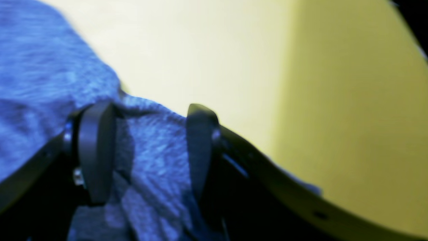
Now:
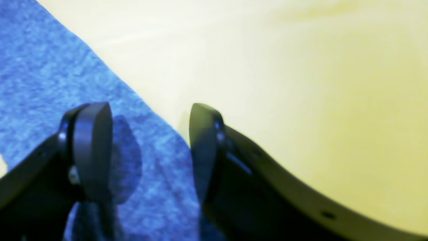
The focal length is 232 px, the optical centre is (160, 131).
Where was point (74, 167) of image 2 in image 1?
on the gripper
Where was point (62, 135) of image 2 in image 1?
on the gripper
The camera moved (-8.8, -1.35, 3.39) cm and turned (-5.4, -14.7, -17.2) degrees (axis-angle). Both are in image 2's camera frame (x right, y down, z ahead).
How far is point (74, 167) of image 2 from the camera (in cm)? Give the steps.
Same point in image 1: it moves with the camera, so can't triangulate
Depth: about 8.4 cm
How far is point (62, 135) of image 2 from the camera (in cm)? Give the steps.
Same point in image 1: it moves with the camera, so can't triangulate
Depth: about 8.2 cm
